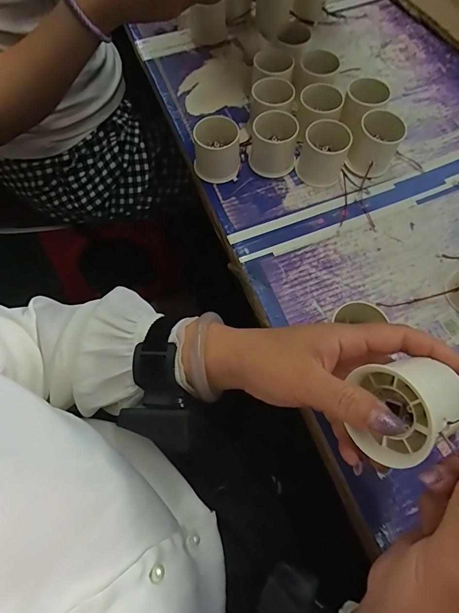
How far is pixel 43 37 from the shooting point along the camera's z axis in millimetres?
381

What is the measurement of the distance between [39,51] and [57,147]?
20.1cm

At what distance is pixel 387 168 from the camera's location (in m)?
0.44

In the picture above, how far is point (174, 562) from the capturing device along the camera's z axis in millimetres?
238

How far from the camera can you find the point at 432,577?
0.17m

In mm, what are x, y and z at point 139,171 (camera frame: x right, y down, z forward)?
(-159, -239, 652)

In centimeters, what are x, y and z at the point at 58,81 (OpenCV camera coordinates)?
(-20.3, -26.6, 43.6)

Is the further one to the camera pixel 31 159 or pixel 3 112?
pixel 31 159

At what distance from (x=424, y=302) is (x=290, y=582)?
0.28 meters

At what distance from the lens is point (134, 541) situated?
0.726ft

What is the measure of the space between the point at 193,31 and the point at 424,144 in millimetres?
374

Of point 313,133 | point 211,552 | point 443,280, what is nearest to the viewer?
point 211,552

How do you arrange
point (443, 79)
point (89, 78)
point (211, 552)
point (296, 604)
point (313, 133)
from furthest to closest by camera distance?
point (89, 78), point (443, 79), point (313, 133), point (211, 552), point (296, 604)

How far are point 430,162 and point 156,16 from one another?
1.167 feet

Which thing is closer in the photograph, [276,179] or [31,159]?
[276,179]

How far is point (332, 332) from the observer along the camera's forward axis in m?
0.24

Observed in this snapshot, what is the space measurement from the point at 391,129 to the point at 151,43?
382 millimetres

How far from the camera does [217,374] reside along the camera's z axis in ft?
0.90

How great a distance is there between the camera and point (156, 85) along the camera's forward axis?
1.666 feet

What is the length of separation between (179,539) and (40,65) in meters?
0.49

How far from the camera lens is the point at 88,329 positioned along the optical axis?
0.963 ft

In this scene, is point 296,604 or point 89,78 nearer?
point 296,604

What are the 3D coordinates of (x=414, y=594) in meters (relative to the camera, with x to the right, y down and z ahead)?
(0.086, 0.134, 0.171)
